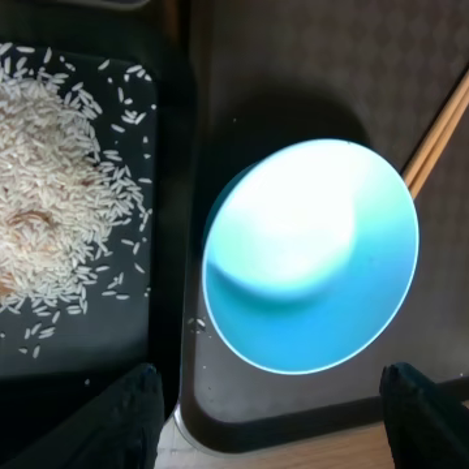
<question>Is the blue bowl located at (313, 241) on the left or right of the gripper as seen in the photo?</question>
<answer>right</answer>
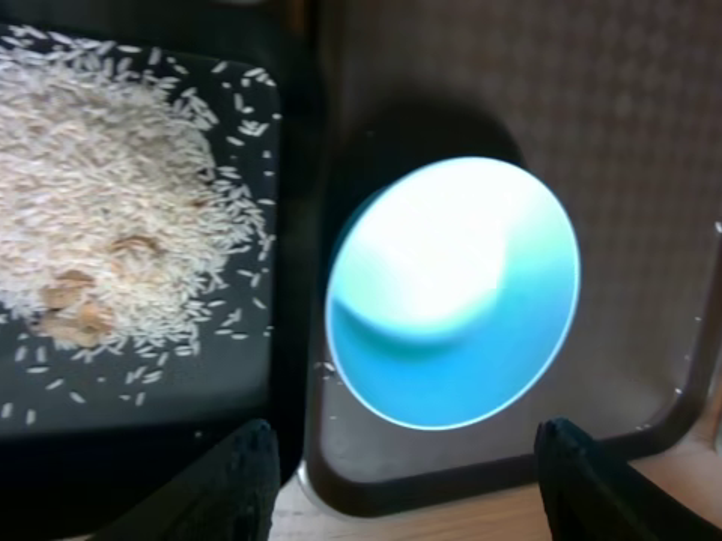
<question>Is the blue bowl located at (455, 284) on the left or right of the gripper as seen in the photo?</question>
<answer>right</answer>
